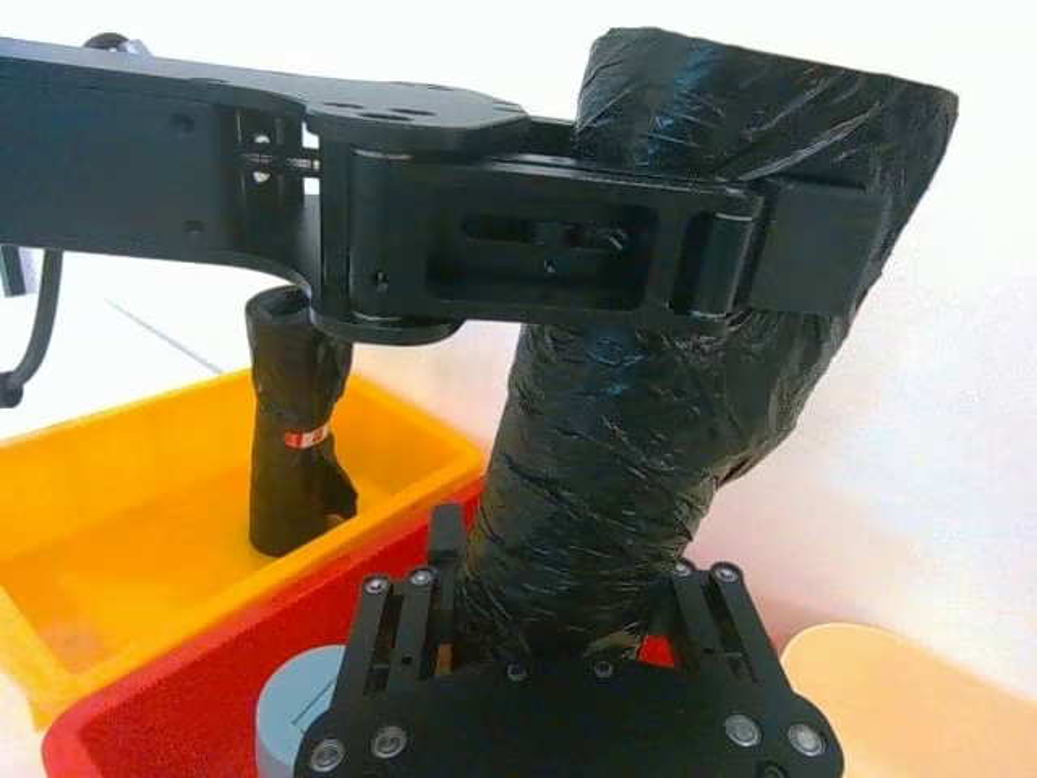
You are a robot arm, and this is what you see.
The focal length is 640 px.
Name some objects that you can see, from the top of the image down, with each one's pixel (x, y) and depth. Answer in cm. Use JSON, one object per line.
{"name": "yellow plastic bin", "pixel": [123, 530], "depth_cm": 37.1}
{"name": "red plastic bin", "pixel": [188, 712], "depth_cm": 24.2}

